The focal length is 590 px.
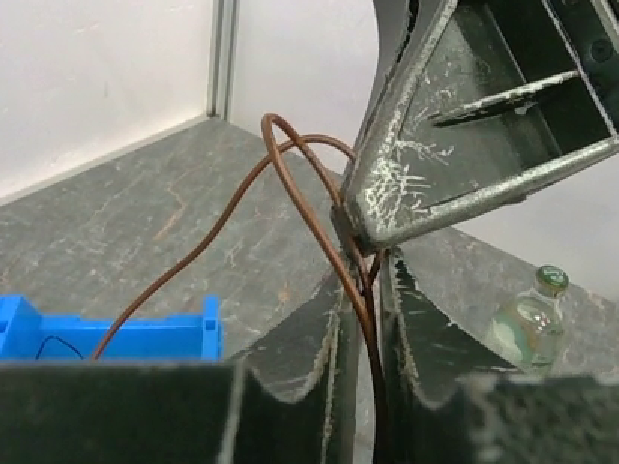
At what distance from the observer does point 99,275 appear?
25.45 inches

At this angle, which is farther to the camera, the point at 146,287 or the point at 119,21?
the point at 119,21

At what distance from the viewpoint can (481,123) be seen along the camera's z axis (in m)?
0.147

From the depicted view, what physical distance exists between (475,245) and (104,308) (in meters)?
0.464

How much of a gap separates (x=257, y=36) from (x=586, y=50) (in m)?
0.815

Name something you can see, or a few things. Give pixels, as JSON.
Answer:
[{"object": "thin brown-red wire", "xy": [281, 149]}]

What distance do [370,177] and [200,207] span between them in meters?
0.658

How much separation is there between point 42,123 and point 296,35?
0.365 meters

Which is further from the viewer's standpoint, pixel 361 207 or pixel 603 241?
pixel 603 241

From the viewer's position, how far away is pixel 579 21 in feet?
0.495

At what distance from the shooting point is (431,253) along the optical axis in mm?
759

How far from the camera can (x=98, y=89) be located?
2.614ft

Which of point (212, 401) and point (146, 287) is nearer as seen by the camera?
point (212, 401)

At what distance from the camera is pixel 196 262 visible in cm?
68.3

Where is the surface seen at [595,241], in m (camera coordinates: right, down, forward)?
(0.382, 0.013, 0.752)

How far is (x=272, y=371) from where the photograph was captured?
77 mm

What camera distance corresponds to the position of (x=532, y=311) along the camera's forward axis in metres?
0.490

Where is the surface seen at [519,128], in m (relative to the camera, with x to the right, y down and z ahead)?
(0.057, -0.028, 0.153)
